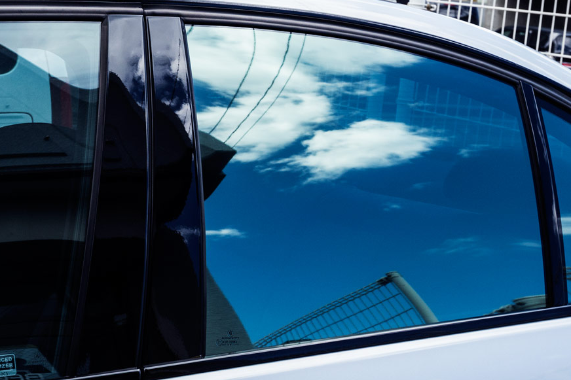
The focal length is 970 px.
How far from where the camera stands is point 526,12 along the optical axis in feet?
20.0

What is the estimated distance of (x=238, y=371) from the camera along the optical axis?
151cm

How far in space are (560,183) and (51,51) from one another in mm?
1000

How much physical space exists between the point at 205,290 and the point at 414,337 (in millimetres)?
390

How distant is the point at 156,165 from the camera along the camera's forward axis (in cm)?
148

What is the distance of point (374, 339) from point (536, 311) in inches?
13.9

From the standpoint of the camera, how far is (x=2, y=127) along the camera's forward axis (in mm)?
1487

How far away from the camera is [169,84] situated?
152 cm

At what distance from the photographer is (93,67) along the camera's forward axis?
149 centimetres

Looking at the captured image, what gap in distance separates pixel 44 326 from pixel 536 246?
0.94m

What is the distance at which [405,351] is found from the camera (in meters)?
1.64

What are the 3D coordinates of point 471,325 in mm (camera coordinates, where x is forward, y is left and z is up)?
(1737, -331, -241)

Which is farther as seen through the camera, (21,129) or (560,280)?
(560,280)

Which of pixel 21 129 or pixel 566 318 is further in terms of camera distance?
pixel 566 318

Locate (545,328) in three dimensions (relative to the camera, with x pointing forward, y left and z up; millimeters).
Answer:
(1778, -471, -252)

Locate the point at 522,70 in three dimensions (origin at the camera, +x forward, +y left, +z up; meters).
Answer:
(1.87, -0.45, 0.23)

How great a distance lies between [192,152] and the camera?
60.3 inches

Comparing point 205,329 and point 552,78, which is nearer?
point 205,329

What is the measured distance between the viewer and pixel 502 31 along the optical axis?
575cm

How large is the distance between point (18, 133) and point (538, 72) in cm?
100

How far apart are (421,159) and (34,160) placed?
735mm
